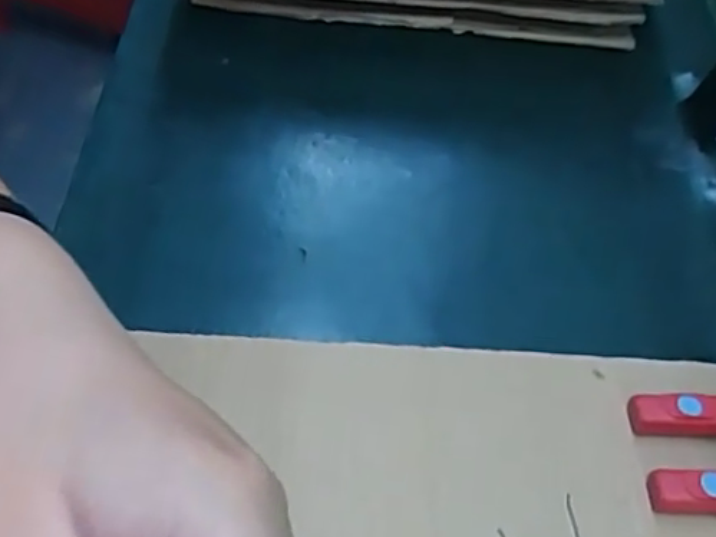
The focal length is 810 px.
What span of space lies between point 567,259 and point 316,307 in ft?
0.464

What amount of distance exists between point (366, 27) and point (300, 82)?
0.209ft

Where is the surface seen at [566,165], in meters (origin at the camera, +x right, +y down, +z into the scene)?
(0.125, -0.063, 0.489)

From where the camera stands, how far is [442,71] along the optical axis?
1.735ft

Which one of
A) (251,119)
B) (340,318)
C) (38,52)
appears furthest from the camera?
(38,52)

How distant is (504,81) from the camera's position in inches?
20.79

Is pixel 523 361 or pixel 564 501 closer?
pixel 564 501

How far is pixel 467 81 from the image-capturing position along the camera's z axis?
20.71 inches

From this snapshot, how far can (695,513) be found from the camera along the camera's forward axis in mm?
339

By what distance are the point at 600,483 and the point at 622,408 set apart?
3.6cm

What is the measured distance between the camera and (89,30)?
4.615ft

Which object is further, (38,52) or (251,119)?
(38,52)

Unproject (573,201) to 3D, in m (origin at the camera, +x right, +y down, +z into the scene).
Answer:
(0.126, -0.040, 0.476)

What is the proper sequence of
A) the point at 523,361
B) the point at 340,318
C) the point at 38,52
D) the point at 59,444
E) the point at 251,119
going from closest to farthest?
1. the point at 59,444
2. the point at 523,361
3. the point at 340,318
4. the point at 251,119
5. the point at 38,52

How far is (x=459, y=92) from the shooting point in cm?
52.0

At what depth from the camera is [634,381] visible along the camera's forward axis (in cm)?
37.5

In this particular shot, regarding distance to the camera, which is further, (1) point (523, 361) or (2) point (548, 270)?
(2) point (548, 270)

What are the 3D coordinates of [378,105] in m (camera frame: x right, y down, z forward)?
(0.013, -0.103, 0.504)

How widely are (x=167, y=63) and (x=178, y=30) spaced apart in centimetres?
3.5

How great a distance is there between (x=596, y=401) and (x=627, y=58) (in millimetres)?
275

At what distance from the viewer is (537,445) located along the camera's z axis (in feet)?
1.156

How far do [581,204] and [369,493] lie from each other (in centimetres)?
22.9

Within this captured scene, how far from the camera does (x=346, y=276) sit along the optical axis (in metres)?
0.432
